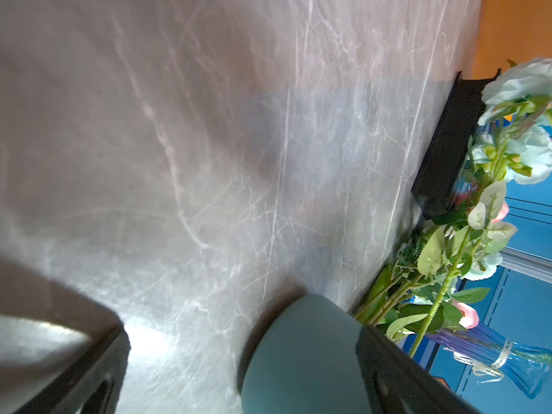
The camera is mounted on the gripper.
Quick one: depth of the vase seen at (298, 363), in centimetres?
14.5

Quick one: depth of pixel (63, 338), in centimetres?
7.3

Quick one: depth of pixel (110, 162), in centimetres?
7.0

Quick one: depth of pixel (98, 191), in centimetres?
7.0

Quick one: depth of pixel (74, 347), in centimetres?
7.7

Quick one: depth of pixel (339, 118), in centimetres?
16.2

